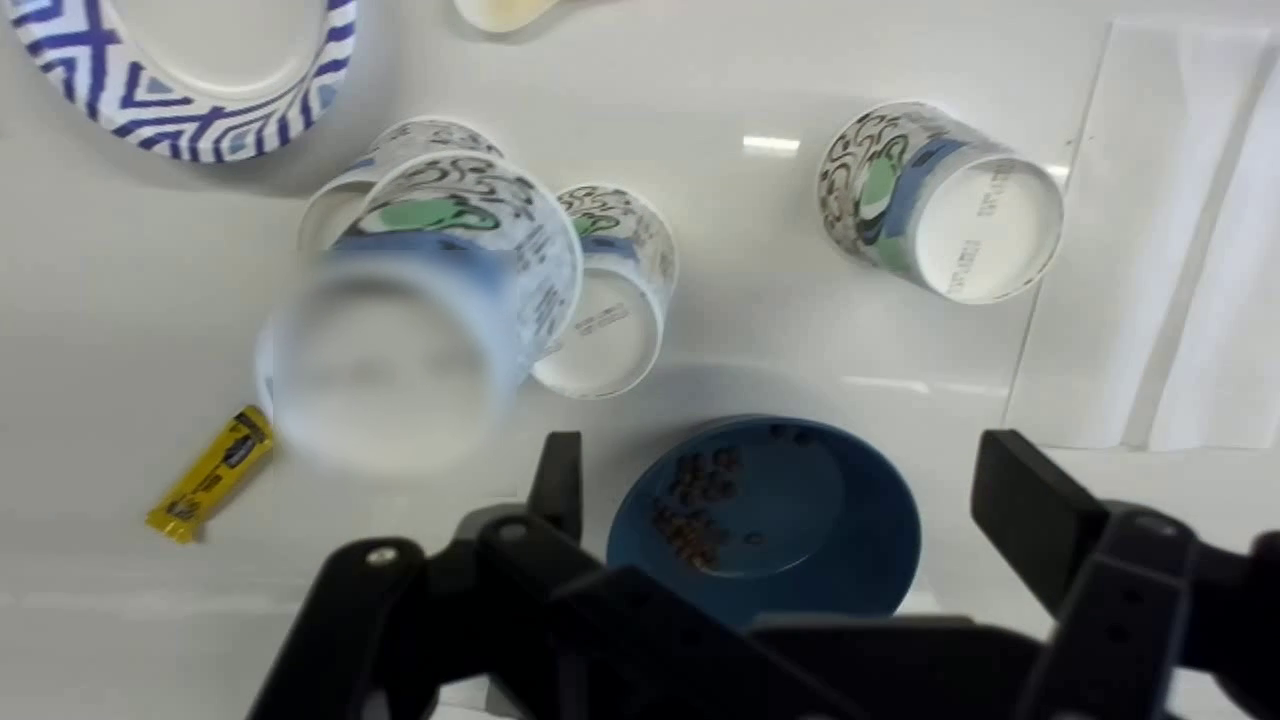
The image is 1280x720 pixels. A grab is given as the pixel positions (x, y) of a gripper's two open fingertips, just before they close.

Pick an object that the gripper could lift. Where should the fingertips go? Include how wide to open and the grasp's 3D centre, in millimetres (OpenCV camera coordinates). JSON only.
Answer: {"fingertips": [[897, 298], [1001, 116]], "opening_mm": 85, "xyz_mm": [130, -66, 316]}

